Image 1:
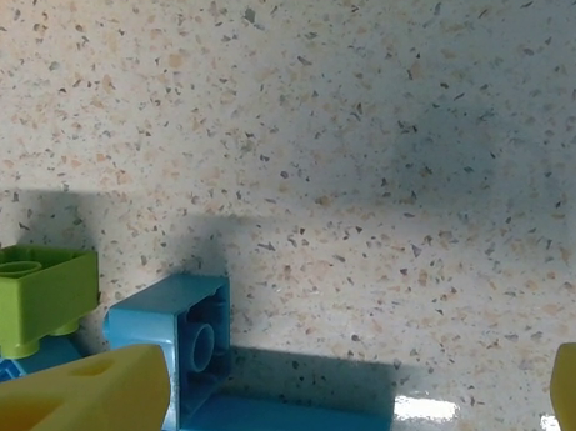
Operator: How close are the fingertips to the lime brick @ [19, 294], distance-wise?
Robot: Distance is 98 millimeters.
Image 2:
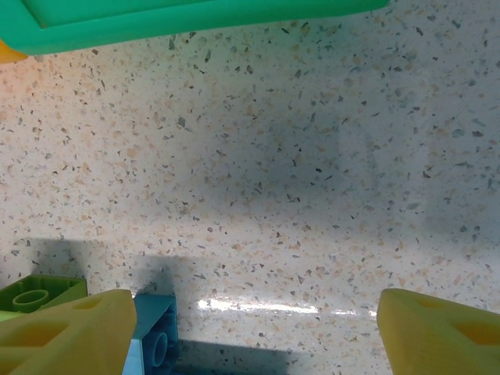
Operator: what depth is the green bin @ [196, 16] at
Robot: 90 millimeters from the camera.
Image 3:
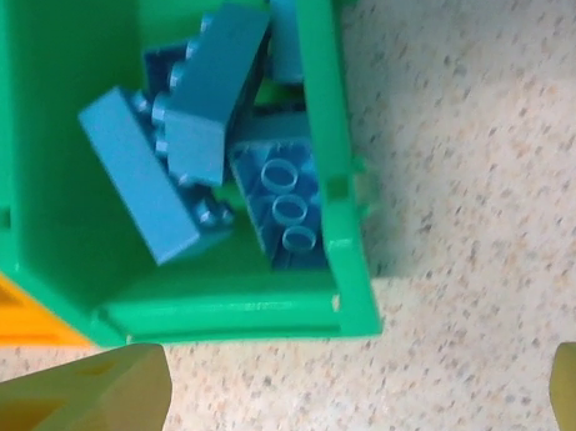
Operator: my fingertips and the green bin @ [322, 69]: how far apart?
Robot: Looks like 86 millimeters.
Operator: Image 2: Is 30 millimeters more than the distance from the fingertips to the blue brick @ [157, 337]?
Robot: no
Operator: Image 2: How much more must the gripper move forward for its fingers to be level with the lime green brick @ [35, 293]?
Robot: Something like 36 millimeters.
